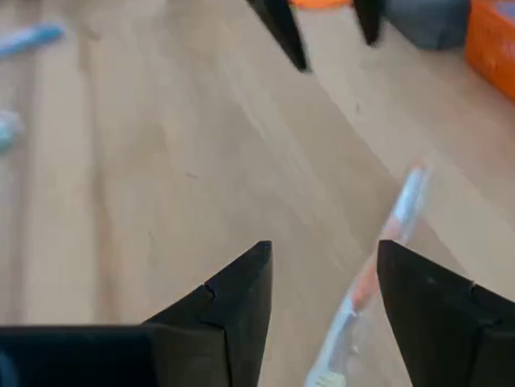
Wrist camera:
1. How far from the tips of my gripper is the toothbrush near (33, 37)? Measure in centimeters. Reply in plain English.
Roughly 41.2 centimetres.
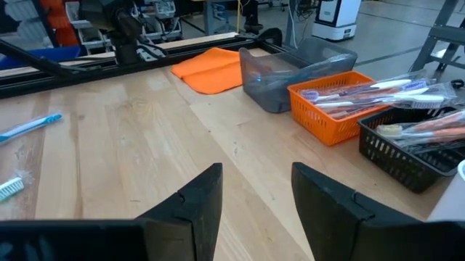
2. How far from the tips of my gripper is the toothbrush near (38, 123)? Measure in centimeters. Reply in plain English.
Roughly 44.4 centimetres.
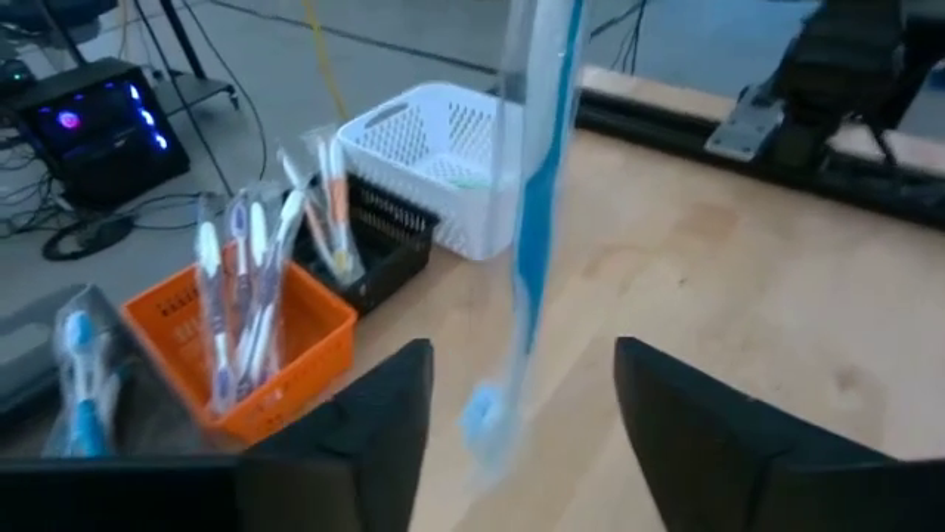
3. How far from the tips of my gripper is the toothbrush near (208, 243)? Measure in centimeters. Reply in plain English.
Roughly 35.1 centimetres.
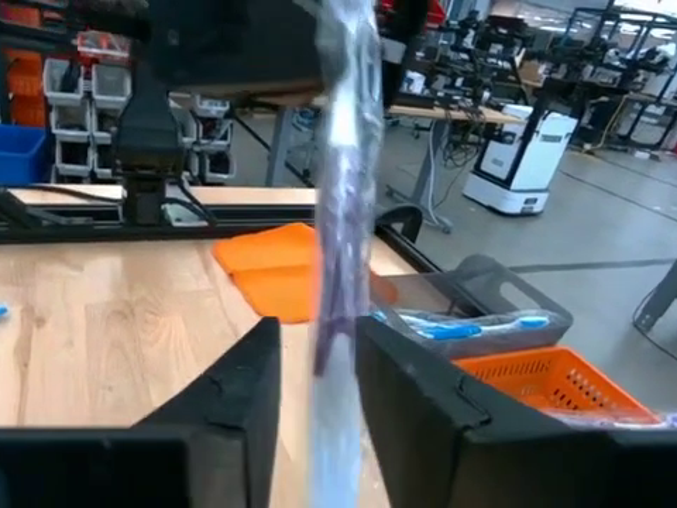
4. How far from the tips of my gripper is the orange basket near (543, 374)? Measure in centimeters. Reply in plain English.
Roughly 43.4 centimetres.
